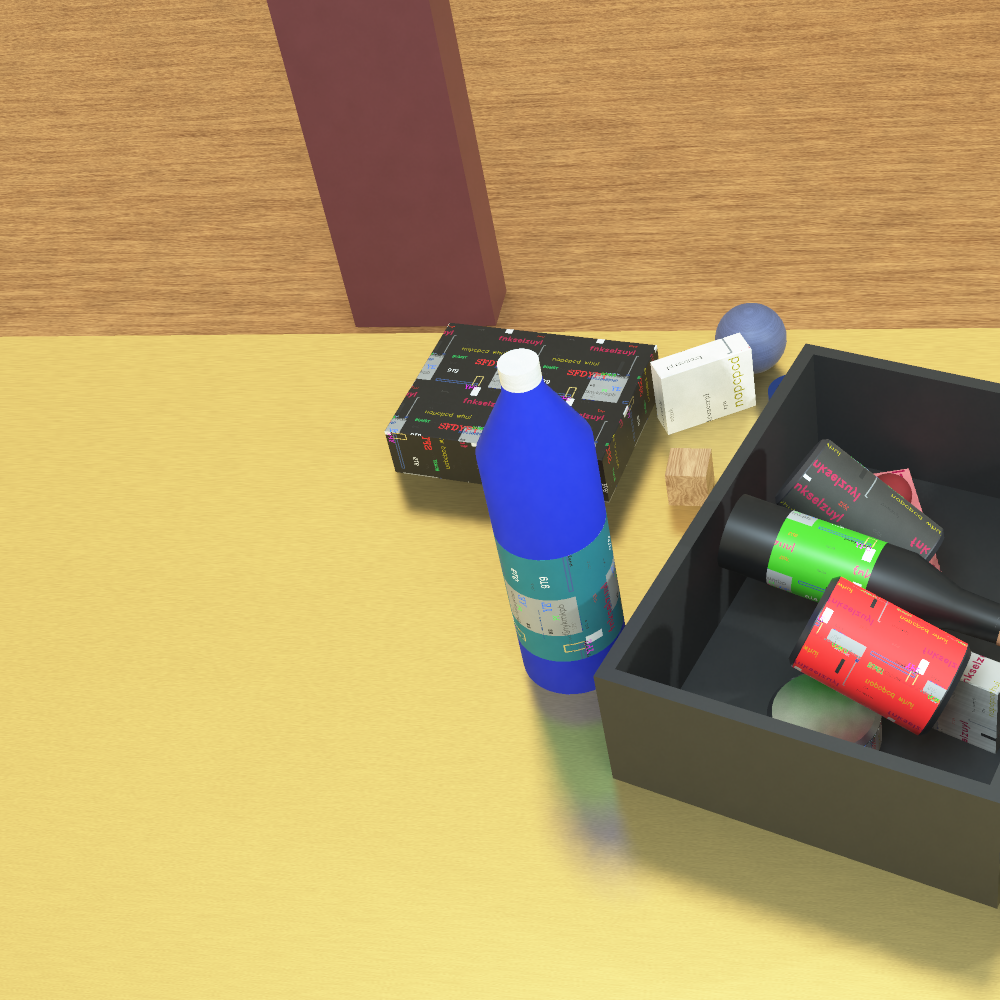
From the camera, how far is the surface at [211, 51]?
13.7 ft
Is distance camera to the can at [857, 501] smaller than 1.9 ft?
No
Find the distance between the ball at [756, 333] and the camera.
5.4 ft
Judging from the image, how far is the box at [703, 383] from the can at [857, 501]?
0.9 ft
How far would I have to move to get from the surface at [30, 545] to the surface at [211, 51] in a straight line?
8.9 ft
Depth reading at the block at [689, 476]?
5.1 ft
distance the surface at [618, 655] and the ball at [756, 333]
1.5 ft
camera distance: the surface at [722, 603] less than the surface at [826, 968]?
No
